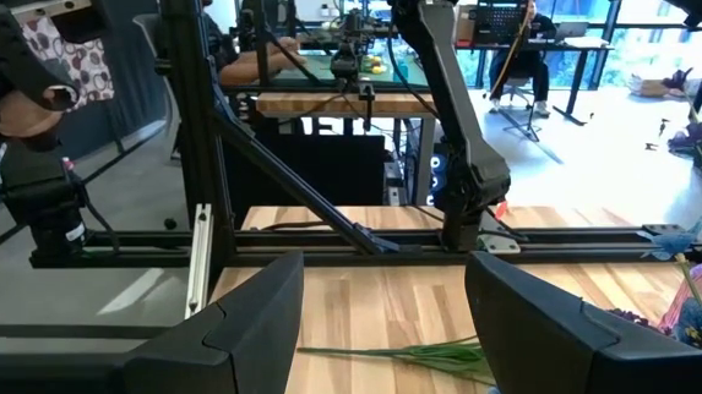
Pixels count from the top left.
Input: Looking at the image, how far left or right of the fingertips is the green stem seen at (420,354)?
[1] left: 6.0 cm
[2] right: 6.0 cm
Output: 2
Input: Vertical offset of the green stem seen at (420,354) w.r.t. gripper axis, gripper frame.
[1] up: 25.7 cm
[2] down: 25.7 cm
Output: 2
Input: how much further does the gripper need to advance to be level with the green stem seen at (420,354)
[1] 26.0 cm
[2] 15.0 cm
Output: 1
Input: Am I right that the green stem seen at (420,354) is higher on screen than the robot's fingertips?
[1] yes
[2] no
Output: 2
